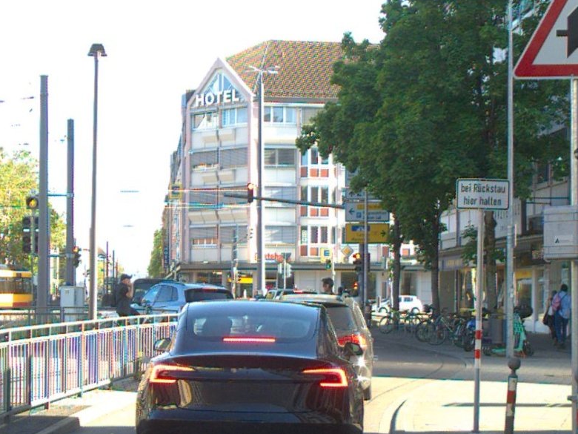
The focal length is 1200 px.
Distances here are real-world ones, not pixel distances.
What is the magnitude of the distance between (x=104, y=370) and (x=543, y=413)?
579cm

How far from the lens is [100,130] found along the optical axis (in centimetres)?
1663

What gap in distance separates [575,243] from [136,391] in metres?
22.1

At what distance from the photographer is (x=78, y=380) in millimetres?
14925

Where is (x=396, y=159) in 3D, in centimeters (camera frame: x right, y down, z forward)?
(291, -148, 3327)

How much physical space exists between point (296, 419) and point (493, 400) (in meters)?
8.66

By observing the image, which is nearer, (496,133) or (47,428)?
(47,428)

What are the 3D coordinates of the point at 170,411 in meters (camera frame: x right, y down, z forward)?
(-0.90, 1.42, 9.08)

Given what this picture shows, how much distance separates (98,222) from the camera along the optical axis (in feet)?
54.6

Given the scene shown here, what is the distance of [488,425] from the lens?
13.9 metres

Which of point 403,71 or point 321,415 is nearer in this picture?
point 321,415

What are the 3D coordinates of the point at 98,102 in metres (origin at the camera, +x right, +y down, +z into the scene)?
(-2.65, -1.53, 16.66)

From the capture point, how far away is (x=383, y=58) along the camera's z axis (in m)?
39.8

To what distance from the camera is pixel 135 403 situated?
15.7 m

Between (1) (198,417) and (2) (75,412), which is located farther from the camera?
(2) (75,412)

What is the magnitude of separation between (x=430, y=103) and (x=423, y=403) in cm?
1706

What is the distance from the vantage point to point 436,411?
1542 cm

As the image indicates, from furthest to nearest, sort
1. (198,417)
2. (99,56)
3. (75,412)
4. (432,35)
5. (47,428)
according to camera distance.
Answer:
(432,35), (99,56), (75,412), (47,428), (198,417)

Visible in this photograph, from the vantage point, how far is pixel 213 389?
352 inches

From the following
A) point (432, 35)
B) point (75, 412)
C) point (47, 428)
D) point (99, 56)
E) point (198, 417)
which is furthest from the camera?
point (432, 35)

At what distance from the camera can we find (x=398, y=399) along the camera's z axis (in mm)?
16865

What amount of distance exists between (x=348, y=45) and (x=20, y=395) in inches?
1454

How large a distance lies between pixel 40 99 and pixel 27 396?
17.8m
